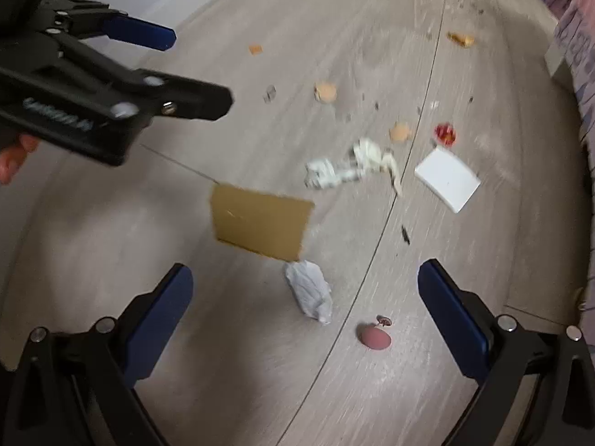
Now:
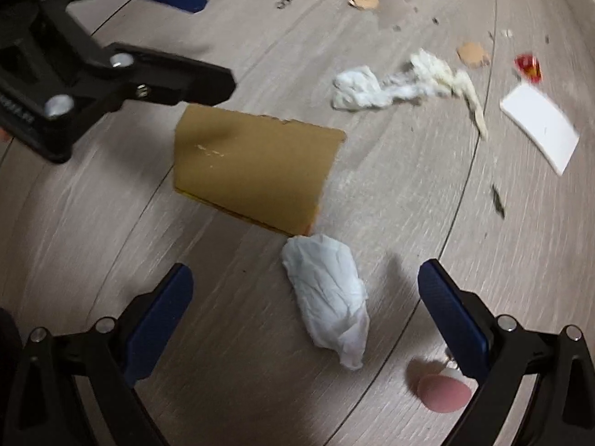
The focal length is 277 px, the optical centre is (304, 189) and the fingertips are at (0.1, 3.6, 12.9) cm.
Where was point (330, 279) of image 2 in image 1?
[311, 282]
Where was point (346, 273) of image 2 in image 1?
[319, 279]
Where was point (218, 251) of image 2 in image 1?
[248, 272]
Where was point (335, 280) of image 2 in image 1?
[314, 283]
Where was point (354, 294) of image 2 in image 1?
[323, 289]
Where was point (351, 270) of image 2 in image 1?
[321, 278]
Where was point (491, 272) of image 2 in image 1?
[400, 274]
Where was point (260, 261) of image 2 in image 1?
[273, 276]
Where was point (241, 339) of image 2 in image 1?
[266, 318]
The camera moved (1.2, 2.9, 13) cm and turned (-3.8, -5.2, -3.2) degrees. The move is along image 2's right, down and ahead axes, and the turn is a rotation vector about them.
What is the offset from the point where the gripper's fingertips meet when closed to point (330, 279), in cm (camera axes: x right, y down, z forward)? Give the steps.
Match in image 1: (311, 282)
Lens distortion: too large to triangulate
Depth by eye ~ 11.9 cm
Right of the camera ~ 1.2 cm
Down from the camera ~ 4.0 cm
From the fingertips = (right, down, depth) - fingertips = (1.2, 4.0, 11.9) - (0.1, 3.6, 12.9) = (1.1, 0.4, -1.0) cm
If I closed now, would that point be between the fingertips? yes
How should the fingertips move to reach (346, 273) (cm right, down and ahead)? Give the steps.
Match in image 1: (319, 279)
Lens distortion: too large to triangulate
Depth by eye ~ 11.9 cm
Right of the camera = (x - centre x) * depth / focal length = (346 - 304) * 11.9 / 277 = 1.8 cm
Down from the camera = (y - centre y) * depth / focal length = (273 - 189) * 11.9 / 277 = 3.6 cm
From the fingertips = (right, down, depth) - fingertips = (1.8, 3.6, 11.9) - (0.1, 3.6, 12.9) = (1.7, 0.0, -1.0) cm
If I closed now, would that point be between the fingertips? yes
